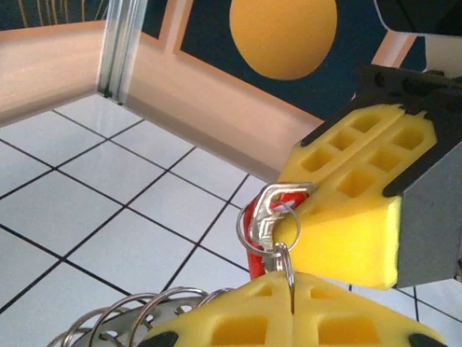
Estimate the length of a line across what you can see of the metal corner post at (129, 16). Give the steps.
Physical span ≈ 5.7 cm
Edges: (108, 13), (143, 19)
Apparent span = √((143 − 108)² + (19 − 13)²) = 36 px
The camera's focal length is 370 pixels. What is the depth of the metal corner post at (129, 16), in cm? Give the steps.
Distance = focal length × physical span ÷ apparent span = 370 × 5.7 ÷ 36 = 58.6 cm
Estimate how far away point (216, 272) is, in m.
0.421
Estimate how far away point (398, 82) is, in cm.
15.6
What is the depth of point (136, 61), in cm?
67.4
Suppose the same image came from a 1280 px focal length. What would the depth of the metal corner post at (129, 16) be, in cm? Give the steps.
Distance = focal length × physical span ÷ apparent span = 1280 × 5.7 ÷ 36 = 202.7 cm
